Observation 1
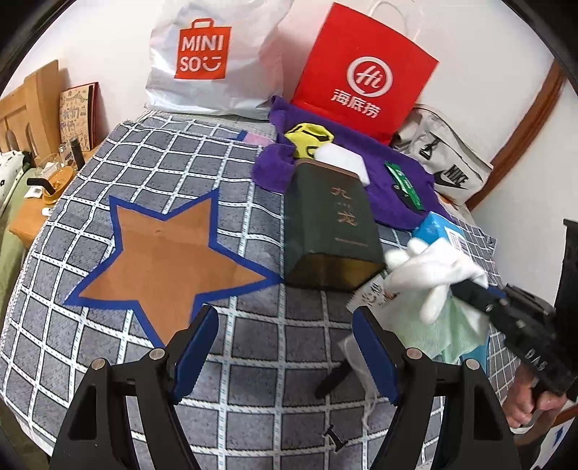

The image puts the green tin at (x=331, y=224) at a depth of 0.174 m.
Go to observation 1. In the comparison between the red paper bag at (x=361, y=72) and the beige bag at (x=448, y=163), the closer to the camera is the red paper bag.
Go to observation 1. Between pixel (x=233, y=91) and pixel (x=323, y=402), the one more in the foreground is pixel (x=323, y=402).
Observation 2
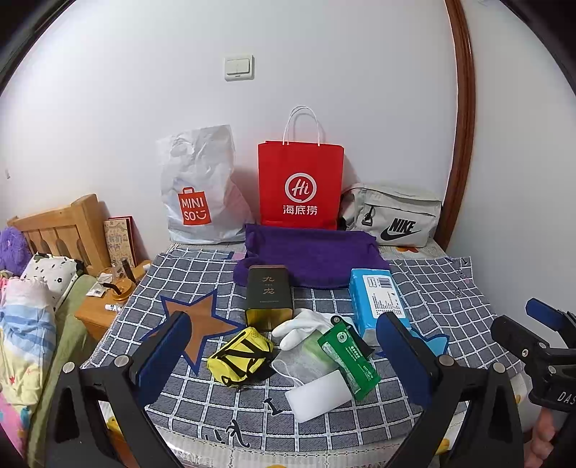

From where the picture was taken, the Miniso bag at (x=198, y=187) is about 0.493 m away.
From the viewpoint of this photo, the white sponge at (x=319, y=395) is 0.242 m away.
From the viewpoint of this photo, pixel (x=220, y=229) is 0.575 m away.
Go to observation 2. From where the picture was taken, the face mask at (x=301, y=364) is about 0.303 m away.
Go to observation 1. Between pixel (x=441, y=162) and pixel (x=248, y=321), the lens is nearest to pixel (x=248, y=321).
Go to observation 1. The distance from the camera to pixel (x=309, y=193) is 0.189 m.
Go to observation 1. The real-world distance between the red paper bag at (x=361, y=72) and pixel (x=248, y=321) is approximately 0.425 m.
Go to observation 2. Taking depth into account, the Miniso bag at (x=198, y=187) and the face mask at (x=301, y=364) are 0.443 m apart.
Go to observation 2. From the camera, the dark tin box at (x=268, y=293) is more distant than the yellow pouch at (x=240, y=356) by 0.062 m.
